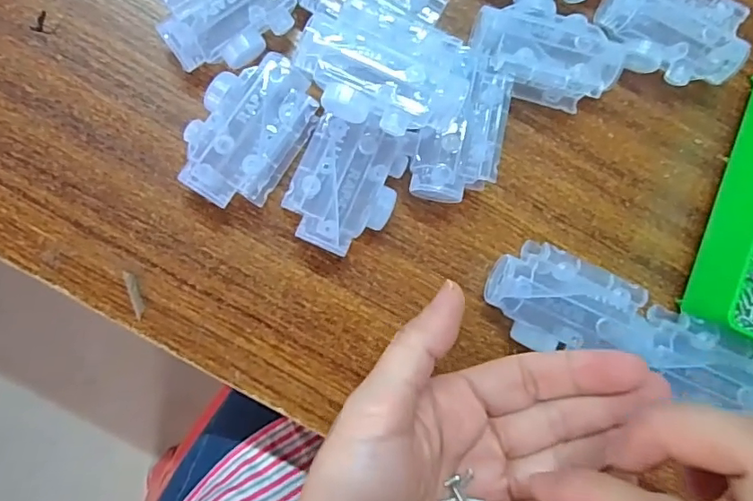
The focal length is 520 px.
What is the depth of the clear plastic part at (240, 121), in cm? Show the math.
Edge pixels: (289, 60), (199, 195)
True span ≈ 7.3 cm
Span in the image = √((289 − 199)² + (195 − 60)²) = 162 px
Distance from the camera = focal length × true span / span in the image = 520 × 7.3 / 162 = 23.4 cm
